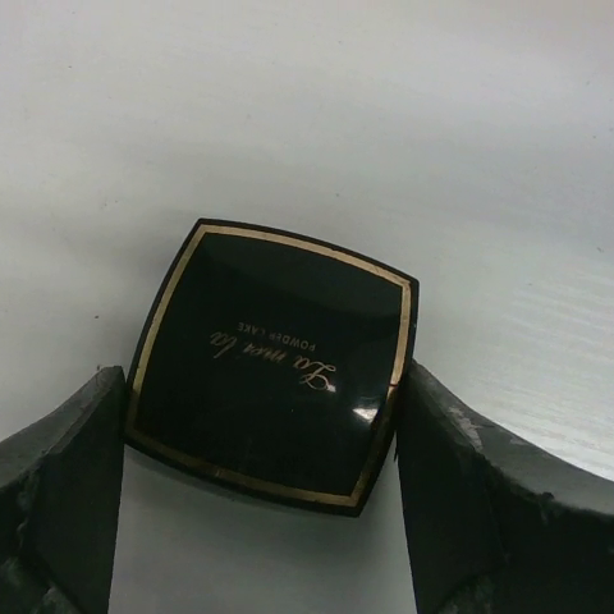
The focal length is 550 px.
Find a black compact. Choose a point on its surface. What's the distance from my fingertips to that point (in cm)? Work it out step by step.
Where the fingertips would meet: pixel (266, 378), depth ~ 14.9 cm
Black compact: pixel (270, 361), depth ~ 12.2 cm
Forward = object depth - fingertip depth = 12.2 - 14.9 = -2.7 cm
Right of the fingertips ~ 0.1 cm
Down from the fingertips ~ -0.7 cm
Total distance = sqrt(forward**2 + right**2 + down**2) = sqrt((-2.7)**2 + 0.1**2 + (-0.7)**2) = 2.8 cm
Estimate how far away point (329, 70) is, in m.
0.18
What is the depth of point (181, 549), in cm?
14.1
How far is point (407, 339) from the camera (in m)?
0.13
